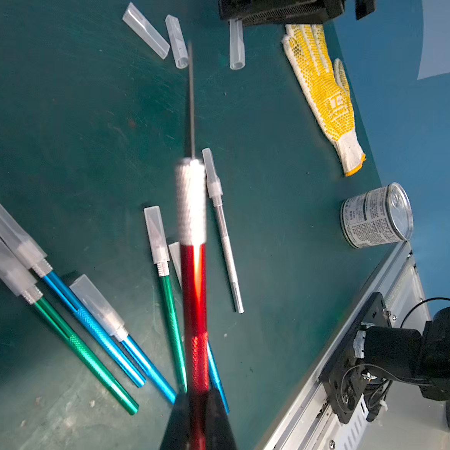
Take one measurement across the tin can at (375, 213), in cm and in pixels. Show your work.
True size ≈ 7.1 cm
Edge pixels: (372, 190), (380, 244)
Size in the image = √((380 - 372)² + (244 - 190)²) = 55 px
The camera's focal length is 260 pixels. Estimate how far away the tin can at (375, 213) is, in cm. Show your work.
Depth = focal length · true size / size in the image = 260 · 7.1 / 55 = 33.6 cm
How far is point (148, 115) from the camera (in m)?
0.204
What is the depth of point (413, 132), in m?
0.435
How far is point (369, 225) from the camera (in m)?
0.344
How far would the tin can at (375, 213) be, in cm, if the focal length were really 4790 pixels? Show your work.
Depth = focal length · true size / size in the image = 4790 · 7.1 / 55 = 618.3 cm
